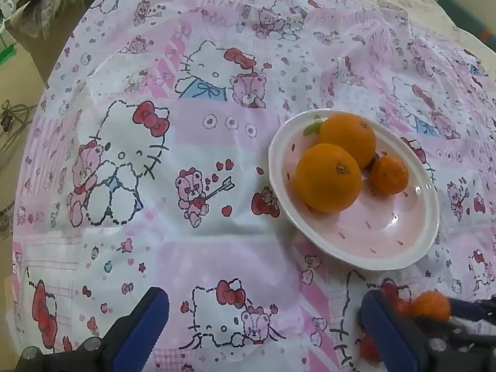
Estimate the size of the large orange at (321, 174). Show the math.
Actual span ≈ 6.0 cm
Endpoints: (300, 158), (355, 199)
Span in the image = √((355 - 300)² + (199 - 158)²) = 69 px
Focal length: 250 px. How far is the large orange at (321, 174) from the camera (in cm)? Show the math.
Depth = focal length × actual span / span in the image = 250 × 6.0 / 69 = 21.7 cm
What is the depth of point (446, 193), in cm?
27.1
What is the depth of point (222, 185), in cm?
22.0
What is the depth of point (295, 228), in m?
0.22
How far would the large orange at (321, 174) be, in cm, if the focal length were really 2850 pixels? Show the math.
Depth = focal length × actual span / span in the image = 2850 × 6.0 / 69 = 247.8 cm
